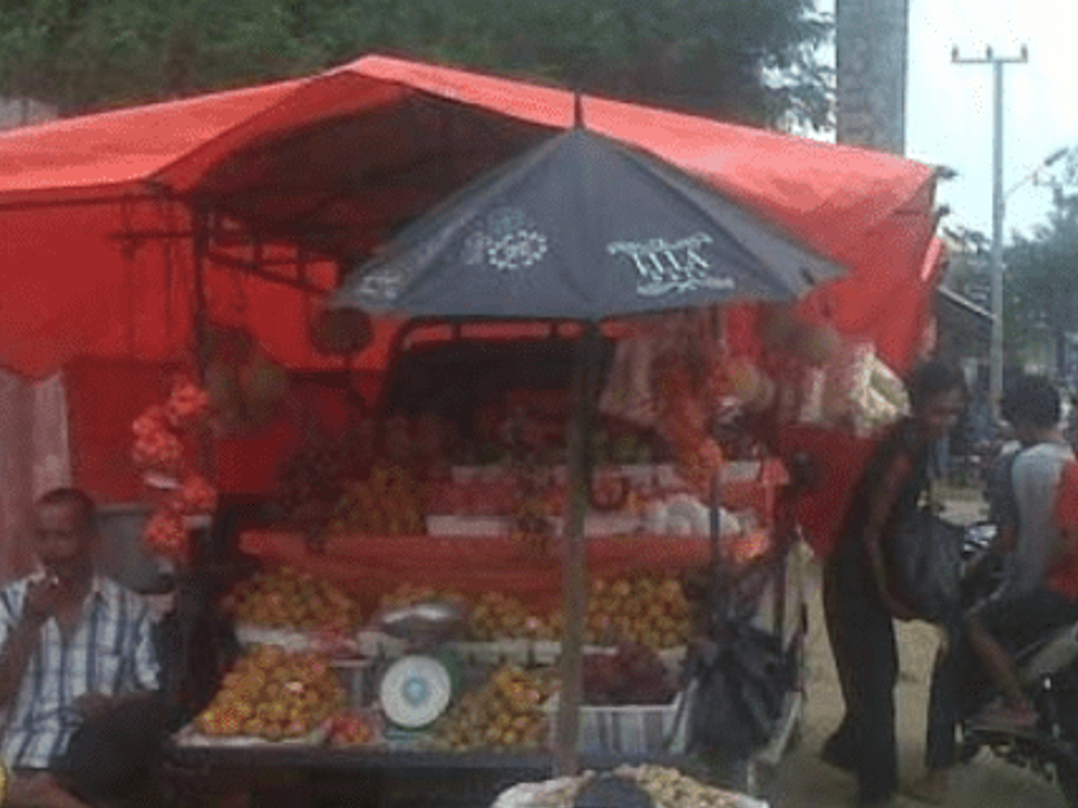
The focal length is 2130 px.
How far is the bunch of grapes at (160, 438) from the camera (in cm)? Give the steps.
Endpoints: (157, 406), (157, 470)
True span ≈ 21.8 cm
Span in pixels = 470 − 406 = 64 px
Depth = focal length × true span / span in pixels = 2130 × 21.8 / 64 = 725.5 cm
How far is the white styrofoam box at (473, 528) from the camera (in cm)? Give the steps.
Endpoints: (425, 526), (509, 526)
True span ≈ 28.0 cm
Span in pixels = 509 − 425 = 84 px
Depth = focal length × true span / span in pixels = 2130 × 28.0 / 84 = 710.0 cm
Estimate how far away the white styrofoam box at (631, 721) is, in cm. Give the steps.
Endpoints: (579, 733), (683, 722)
True span ≈ 32.0 cm
Span in pixels = √((683 − 579)² + (733 − 722)²) = 105 px
Depth = focal length × true span / span in pixels = 2130 × 32.0 / 105 = 649.1 cm
